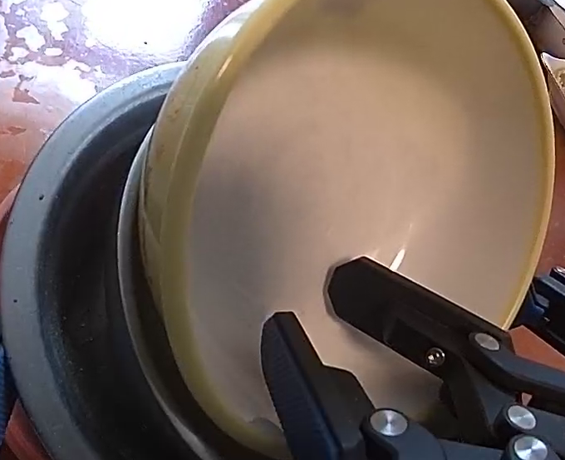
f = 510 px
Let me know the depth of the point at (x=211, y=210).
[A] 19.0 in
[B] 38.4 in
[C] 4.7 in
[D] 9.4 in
[C] 4.7 in
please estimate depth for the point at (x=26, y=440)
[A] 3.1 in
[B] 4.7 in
[B] 4.7 in
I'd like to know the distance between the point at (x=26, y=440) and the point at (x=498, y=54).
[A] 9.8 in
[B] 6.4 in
[B] 6.4 in
